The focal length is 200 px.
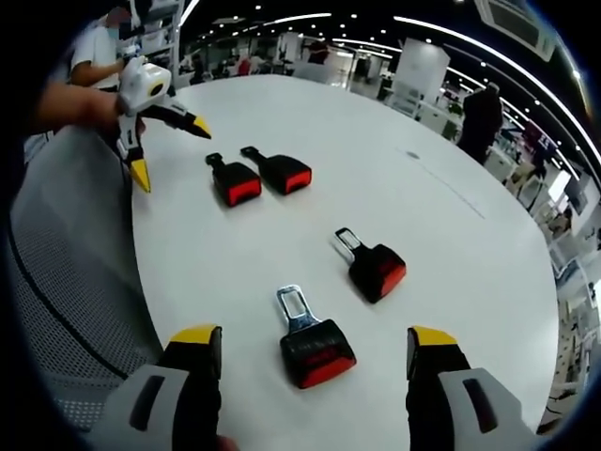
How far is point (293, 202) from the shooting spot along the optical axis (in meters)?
0.27

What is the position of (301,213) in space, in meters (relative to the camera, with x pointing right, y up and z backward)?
(-0.006, 0.024, -0.258)

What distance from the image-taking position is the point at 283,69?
3508mm

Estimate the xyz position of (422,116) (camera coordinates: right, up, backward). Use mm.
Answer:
(1790, 1786, -2331)

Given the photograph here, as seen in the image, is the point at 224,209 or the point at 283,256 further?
the point at 224,209

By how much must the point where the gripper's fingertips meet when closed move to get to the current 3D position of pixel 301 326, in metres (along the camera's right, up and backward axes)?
(-0.008, -0.019, -0.032)

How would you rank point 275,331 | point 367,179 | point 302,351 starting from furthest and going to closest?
point 367,179, point 275,331, point 302,351

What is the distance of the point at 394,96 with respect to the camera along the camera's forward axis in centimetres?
273.3

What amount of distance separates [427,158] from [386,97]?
3.48 meters

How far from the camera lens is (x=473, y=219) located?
1.101ft

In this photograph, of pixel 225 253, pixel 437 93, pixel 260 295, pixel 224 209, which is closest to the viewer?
pixel 260 295

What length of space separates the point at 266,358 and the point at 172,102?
1.222 feet

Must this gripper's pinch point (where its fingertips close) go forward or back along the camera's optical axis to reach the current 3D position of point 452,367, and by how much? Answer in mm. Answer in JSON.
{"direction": "back", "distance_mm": 74}

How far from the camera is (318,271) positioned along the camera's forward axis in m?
0.21

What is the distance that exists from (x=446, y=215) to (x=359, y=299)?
0.883 feet

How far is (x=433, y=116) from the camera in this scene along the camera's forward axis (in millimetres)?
2180

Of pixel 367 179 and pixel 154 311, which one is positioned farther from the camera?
pixel 367 179

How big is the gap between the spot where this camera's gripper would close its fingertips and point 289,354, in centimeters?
3.3

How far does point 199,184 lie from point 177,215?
69 millimetres

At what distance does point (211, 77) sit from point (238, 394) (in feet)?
17.58

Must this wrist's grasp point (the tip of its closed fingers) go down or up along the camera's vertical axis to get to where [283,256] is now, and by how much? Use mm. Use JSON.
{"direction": "up", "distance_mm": 35}

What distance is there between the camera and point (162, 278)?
0.555 feet

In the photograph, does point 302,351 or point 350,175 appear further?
point 350,175

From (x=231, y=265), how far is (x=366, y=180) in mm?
263

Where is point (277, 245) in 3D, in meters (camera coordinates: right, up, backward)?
(-0.033, -0.015, -0.220)

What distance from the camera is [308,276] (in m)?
0.20

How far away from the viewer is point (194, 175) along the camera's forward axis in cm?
28.5
